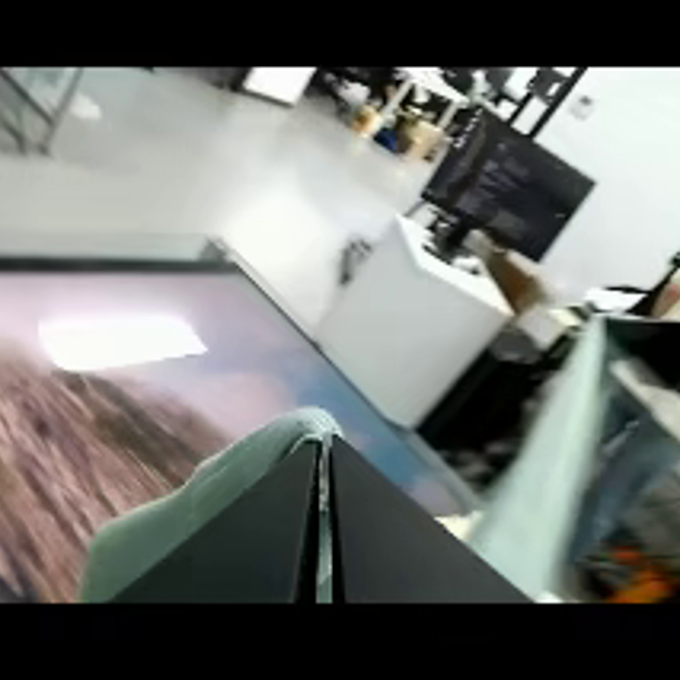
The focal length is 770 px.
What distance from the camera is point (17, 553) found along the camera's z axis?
124mm

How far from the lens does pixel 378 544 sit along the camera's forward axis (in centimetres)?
12.0

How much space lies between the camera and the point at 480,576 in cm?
11.2

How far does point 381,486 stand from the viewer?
0.457ft

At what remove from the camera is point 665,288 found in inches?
96.82

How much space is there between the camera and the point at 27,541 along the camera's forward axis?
0.127 metres

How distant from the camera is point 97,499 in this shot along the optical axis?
34.14 inches

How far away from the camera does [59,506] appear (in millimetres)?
142

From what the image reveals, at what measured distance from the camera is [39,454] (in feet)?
2.858
